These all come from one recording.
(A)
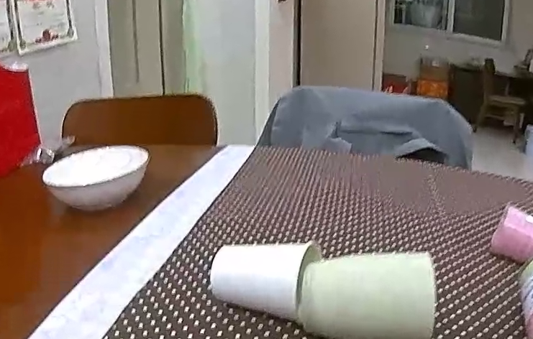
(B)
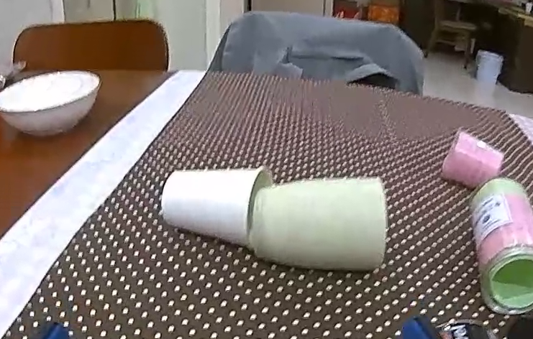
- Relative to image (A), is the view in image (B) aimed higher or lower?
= lower
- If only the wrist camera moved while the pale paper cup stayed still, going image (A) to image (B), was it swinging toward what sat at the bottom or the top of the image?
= the bottom
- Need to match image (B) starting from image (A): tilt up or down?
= down
